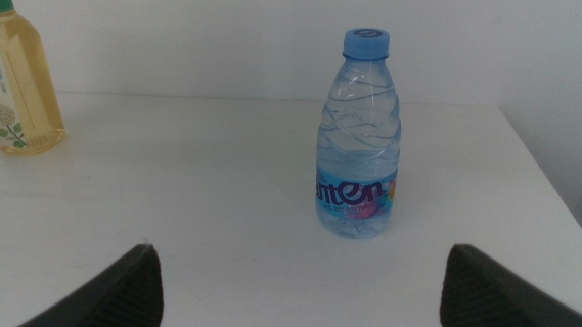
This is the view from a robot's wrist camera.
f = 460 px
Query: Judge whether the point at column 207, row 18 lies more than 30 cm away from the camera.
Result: yep
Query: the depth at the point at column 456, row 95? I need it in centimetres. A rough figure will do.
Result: approx. 61 cm
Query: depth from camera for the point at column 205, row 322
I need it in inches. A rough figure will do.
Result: approx. 12 in
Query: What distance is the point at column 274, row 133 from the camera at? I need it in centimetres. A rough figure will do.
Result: approx. 55 cm
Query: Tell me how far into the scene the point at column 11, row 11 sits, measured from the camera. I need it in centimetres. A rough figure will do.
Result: approx. 45 cm
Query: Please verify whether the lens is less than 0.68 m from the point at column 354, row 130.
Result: yep
